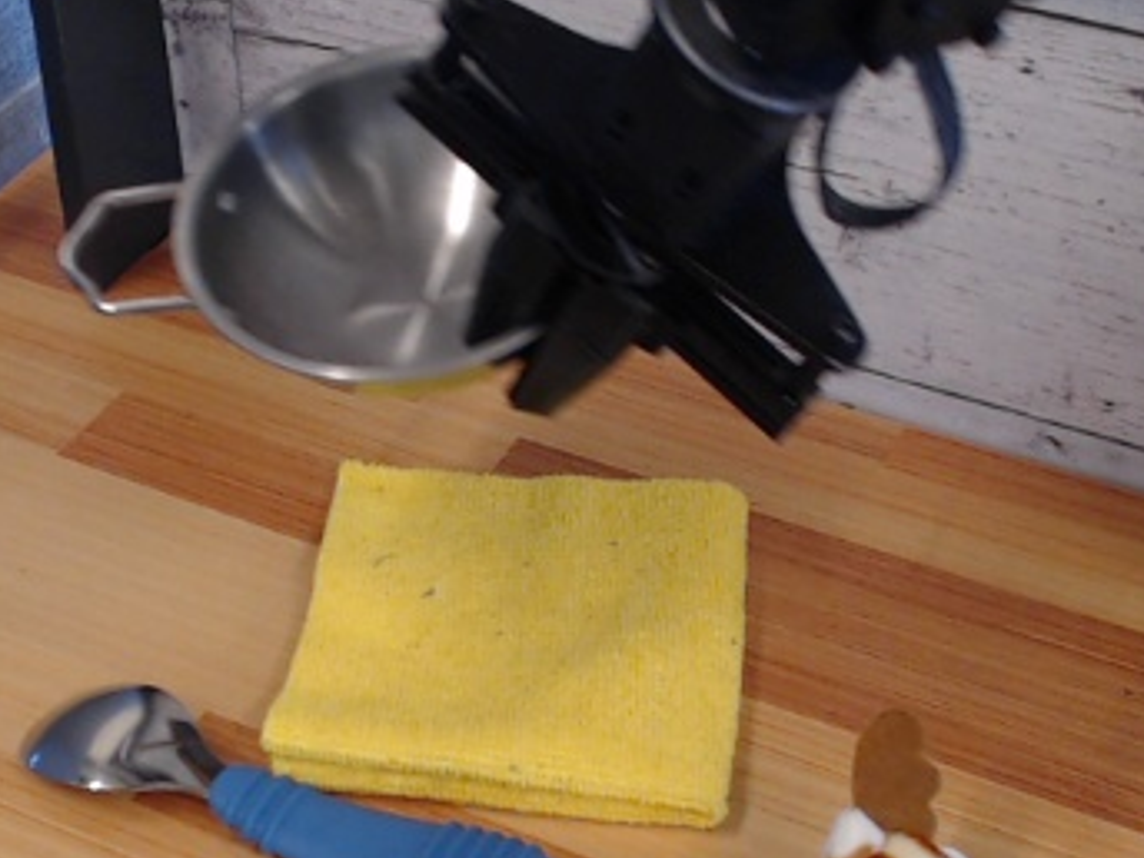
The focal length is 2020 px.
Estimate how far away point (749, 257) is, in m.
0.382
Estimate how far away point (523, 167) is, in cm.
39.5
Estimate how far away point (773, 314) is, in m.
0.378
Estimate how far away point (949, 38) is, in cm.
33.8
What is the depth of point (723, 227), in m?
0.383
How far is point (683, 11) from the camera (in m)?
0.337
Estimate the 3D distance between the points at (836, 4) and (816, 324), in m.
0.071
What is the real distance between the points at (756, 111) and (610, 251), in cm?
6.2
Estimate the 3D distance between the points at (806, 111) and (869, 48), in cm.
1.8
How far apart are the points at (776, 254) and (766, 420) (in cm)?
3.4
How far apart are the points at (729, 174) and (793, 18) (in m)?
0.039
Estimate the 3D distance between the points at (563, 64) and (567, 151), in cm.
2.0
